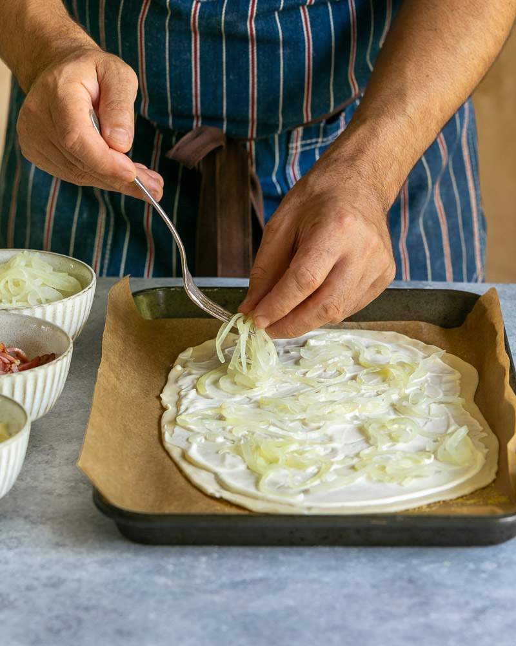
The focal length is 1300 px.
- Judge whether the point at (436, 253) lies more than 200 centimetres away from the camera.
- no
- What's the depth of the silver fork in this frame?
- 89.4 centimetres
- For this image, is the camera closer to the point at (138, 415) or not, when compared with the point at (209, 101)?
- yes
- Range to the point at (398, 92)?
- 94.9 centimetres
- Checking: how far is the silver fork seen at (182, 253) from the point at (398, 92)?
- 20.4 centimetres
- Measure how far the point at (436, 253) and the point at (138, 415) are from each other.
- 42.3 centimetres
